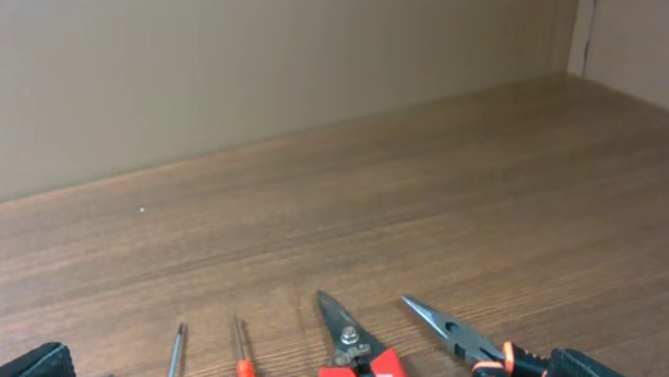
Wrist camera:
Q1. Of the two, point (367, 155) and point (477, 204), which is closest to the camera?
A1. Point (477, 204)

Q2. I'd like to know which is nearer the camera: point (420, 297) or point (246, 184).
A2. Point (420, 297)

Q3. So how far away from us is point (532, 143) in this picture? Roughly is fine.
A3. 0.55 metres

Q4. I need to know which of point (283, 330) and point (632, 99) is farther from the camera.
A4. Point (632, 99)

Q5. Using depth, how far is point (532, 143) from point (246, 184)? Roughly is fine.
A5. 0.32 metres

